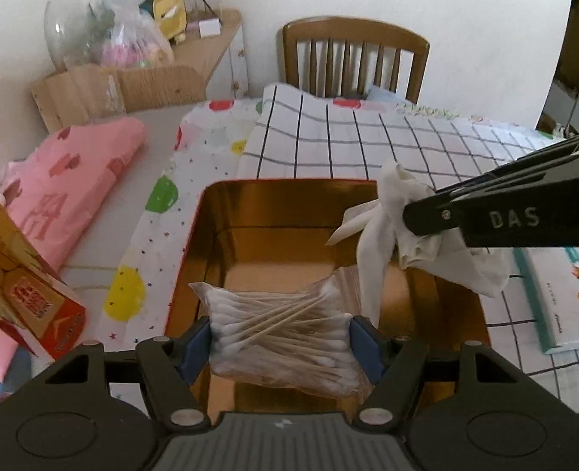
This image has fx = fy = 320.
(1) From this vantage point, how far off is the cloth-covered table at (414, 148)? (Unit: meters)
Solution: 0.378 m.
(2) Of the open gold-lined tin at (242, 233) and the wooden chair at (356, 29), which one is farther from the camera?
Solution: The wooden chair.
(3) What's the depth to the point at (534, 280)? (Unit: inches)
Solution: 9.0 in.
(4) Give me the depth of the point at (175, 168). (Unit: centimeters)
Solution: 35.8 cm.
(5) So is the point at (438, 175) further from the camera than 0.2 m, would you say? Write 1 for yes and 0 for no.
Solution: 1
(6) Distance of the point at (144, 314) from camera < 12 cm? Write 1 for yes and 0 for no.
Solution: 0
